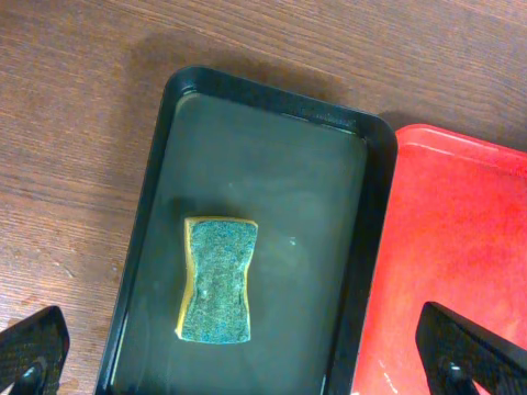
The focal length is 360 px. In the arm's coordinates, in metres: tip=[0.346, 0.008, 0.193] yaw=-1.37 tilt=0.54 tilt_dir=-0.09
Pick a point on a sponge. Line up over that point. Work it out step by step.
Sponge: pixel (220, 237)
Where the gripper would land: (202, 257)
Gap right in the image ≈ 0.013 m
Gap up in the image ≈ 0.015 m
Image right, in the arm's axes = (cos(yaw), sin(yaw)) = (cos(-1.37), sin(-1.37)) = (0.199, -0.980)
Image up, in the arm's axes = (-sin(yaw), cos(yaw)) = (0.980, 0.199)
Move = gap right × image right + gap up × image up = 0.013 × (0.199, -0.980) + 0.015 × (0.980, 0.199) = (0.017, -0.010) m
Target = tip + move = (0.346, 0.008) + (0.017, -0.010) = (0.363, -0.002) m
Length of the move = √(0.017² + (-0.010)²) = 0.01972 m
Already lined up (within 0.02 m)? 0.01972 < 0.02, so yes
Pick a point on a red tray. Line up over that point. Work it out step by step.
Red tray: pixel (486, 201)
Where the gripper would land: (202, 257)
Gap right in the image ≈ 0.277 m
Gap up in the image ≈ 0.050 m
Image right, in the arm's axes = (cos(yaw), sin(yaw)) = (cos(-1.37), sin(-1.37)) = (0.199, -0.980)
Image up, in the arm's axes = (-sin(yaw), cos(yaw)) = (0.980, 0.199)
Move = gap right × image right + gap up × image up = 0.277 × (0.199, -0.980) + 0.050 × (0.980, 0.199) = (0.104, -0.262) m
Target = tip + move = (0.346, 0.008) + (0.104, -0.262) = (0.450, -0.254) m
Length of the move = √(0.104² + (-0.262)²) = 0.282 m
Already lined up (within 0.02 m)? 0.282 ≥ 0.02, so no
